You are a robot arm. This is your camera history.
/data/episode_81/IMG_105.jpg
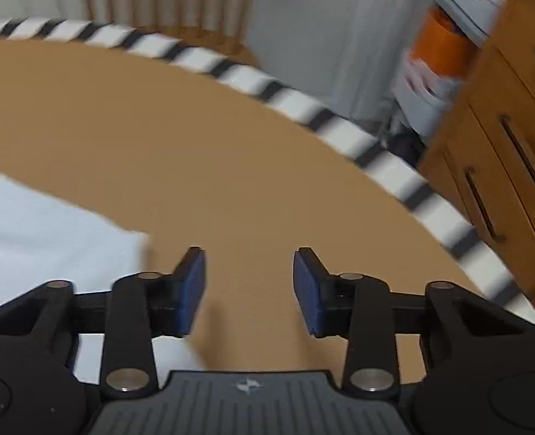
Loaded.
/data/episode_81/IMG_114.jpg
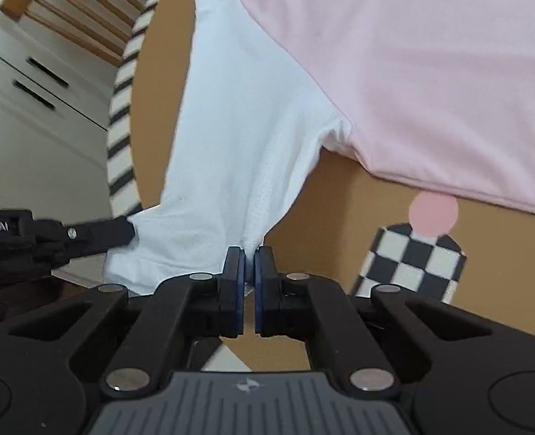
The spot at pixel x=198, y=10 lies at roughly 377mm from the camera.
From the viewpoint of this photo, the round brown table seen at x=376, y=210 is 226mm away.
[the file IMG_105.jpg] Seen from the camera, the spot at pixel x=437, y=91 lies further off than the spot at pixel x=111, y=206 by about 597mm.
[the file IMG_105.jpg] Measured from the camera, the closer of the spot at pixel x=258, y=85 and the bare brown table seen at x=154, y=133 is the bare brown table seen at x=154, y=133.
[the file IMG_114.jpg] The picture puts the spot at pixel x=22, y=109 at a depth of 883mm.
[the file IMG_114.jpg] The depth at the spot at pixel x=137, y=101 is 401mm.
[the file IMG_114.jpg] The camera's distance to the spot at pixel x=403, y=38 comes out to 251mm.
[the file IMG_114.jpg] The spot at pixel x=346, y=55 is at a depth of 272mm.
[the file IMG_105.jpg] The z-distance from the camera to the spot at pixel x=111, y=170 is 223mm.
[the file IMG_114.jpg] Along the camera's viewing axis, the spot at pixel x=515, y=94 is 198mm out.
